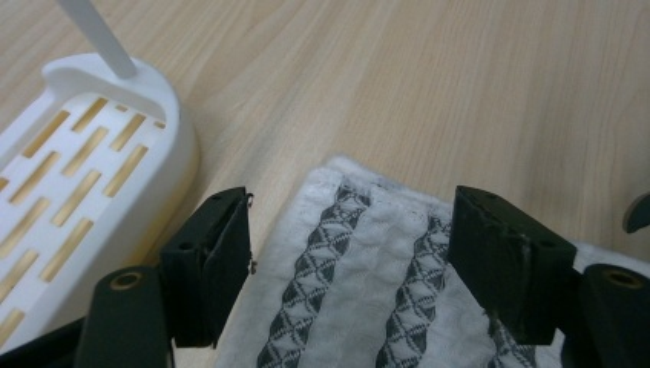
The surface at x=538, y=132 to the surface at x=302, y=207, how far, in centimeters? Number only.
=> 11.3
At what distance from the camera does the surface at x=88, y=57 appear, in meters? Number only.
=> 0.118
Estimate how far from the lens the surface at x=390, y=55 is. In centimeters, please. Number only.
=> 16.4
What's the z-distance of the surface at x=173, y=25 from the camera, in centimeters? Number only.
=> 16.5
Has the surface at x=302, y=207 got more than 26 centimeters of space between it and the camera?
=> nope
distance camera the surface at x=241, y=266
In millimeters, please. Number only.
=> 88
